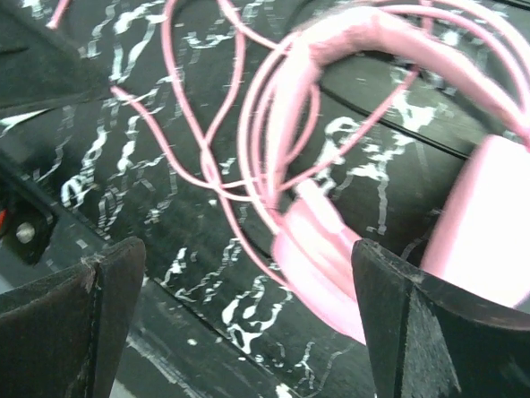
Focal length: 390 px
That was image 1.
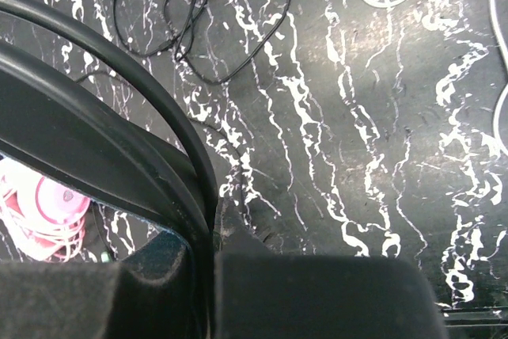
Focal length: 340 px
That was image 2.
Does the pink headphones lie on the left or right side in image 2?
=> Left.
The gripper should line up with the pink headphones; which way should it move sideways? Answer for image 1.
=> Right.
